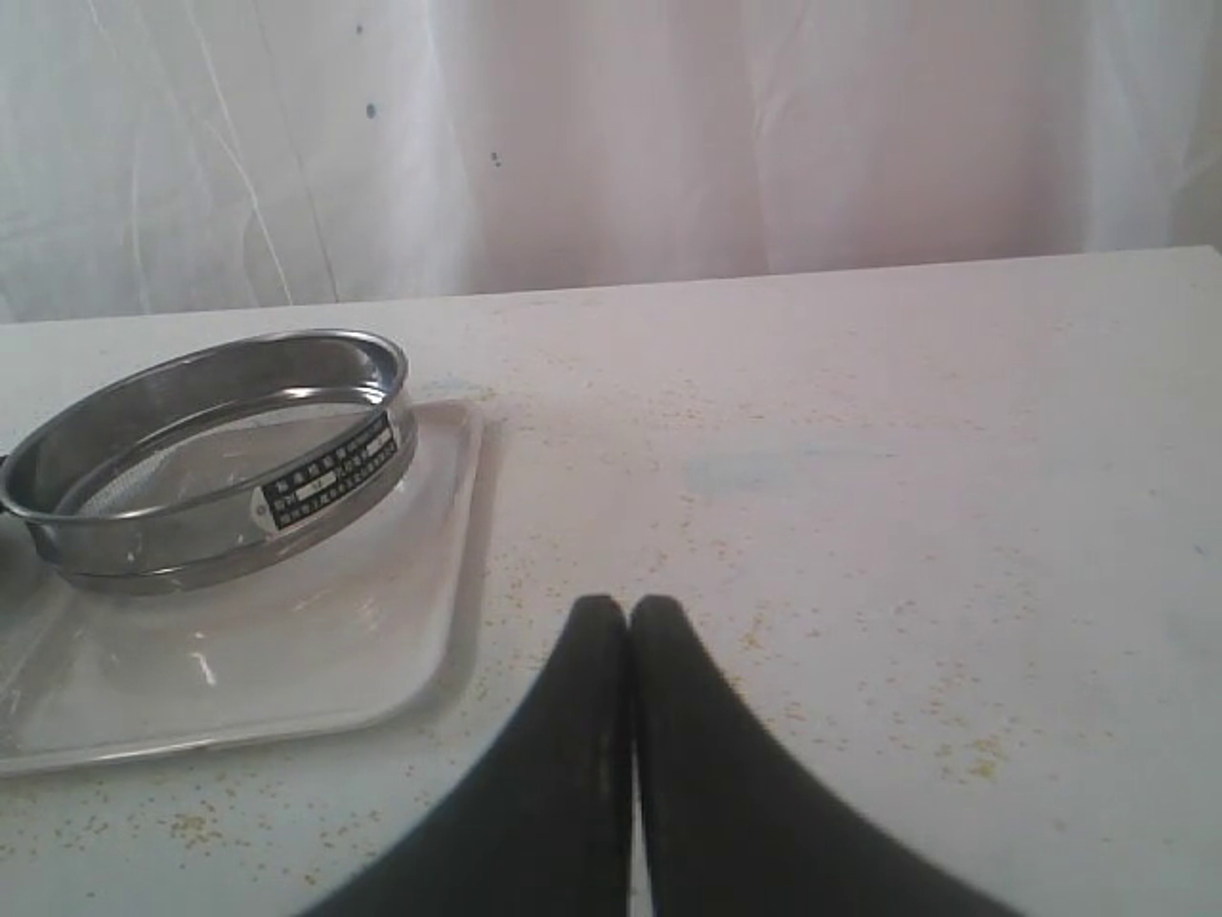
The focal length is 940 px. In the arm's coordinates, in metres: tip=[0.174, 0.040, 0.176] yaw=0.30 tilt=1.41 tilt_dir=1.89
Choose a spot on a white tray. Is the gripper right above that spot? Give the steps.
White tray: at (287, 648)
Spot straight below the gripper: below the picture
Offset right in the picture ≈ -0.161 m
Offset up in the picture ≈ 0.225 m
Picture right, in the arm's axes = (cos(yaw), sin(yaw)) = (cos(0.30), sin(0.30)) = (0.955, 0.296)
Picture up, in the arm's axes = (-sin(yaw), cos(yaw)) = (-0.296, 0.955)
Move = offset right × picture right + offset up × picture up = -0.161 × (0.955, 0.296) + 0.225 × (-0.296, 0.955) = (-0.220, 0.167) m
Goal = tip + move = (0.174, 0.040) + (-0.220, 0.167) = (-0.046, 0.207) m
Distance to move = √((-0.220)² + 0.167²) = 0.276 m
Lined up (within 0.02 m)? 0.276 ≥ 0.02, so no
